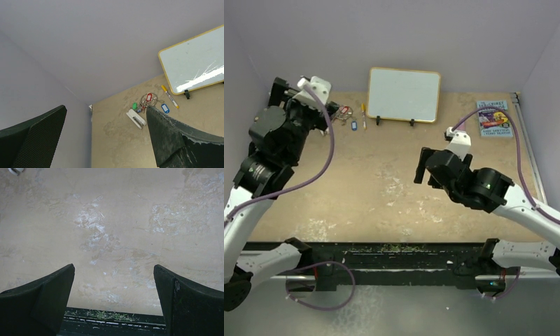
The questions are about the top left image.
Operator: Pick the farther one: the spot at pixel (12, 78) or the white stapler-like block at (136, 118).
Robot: white stapler-like block at (136, 118)
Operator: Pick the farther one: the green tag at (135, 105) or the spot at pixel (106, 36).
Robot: green tag at (135, 105)
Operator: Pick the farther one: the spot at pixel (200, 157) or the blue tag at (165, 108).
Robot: blue tag at (165, 108)
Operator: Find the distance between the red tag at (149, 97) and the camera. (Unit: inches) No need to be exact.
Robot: 26
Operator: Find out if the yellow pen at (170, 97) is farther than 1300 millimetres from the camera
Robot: No.
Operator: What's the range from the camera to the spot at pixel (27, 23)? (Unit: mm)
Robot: 489
